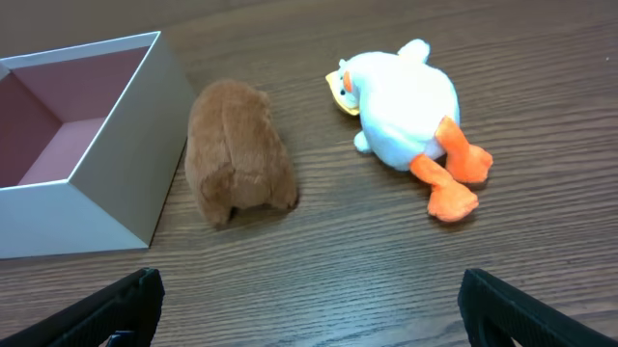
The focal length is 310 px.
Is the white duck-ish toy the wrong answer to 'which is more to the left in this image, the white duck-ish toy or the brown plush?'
yes

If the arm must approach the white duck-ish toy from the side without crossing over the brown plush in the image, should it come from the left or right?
right

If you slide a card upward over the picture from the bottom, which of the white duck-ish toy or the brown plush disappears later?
the white duck-ish toy

